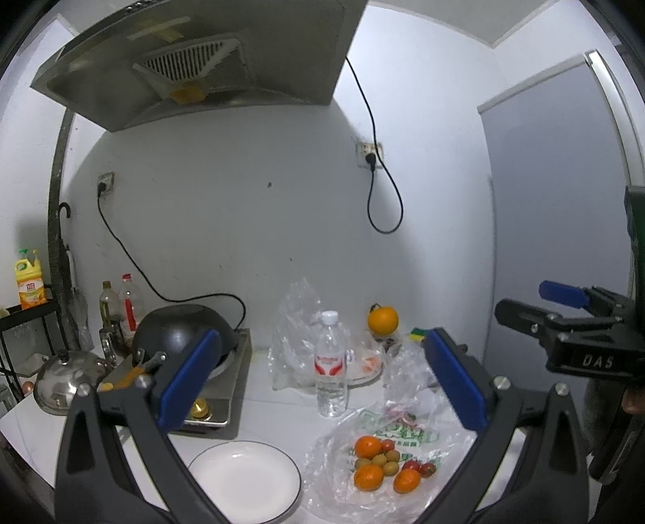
In this image, the depth of point (454, 87) is roughly 79.6 centimetres.
As the crow flies, point (301, 238) to point (454, 87) is 97.5 centimetres.
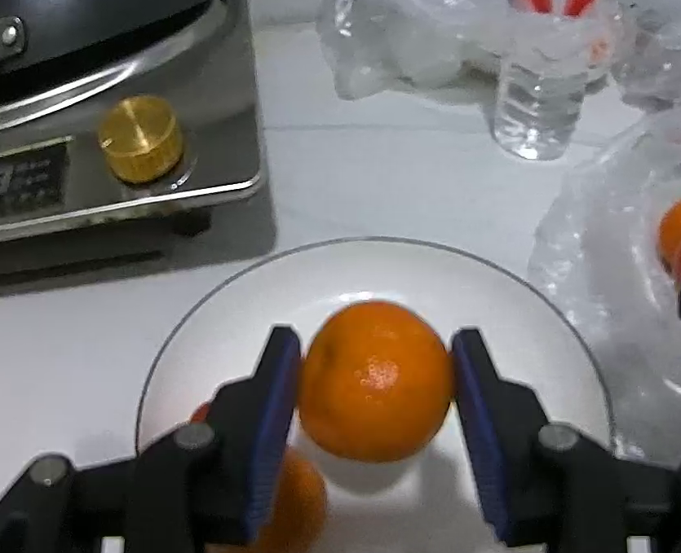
In this image, the depth of point (227, 401) is roughly 9.5 centimetres.
As the crow flies, point (612, 337) to point (61, 221) is 26.6 centimetres.
